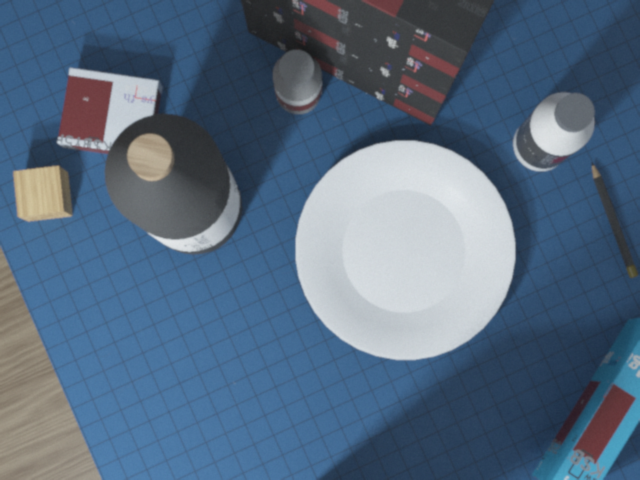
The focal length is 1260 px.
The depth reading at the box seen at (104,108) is 1.143 metres.
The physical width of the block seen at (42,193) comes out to 0.048 metres.
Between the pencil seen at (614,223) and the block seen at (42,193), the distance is 0.520 metres.
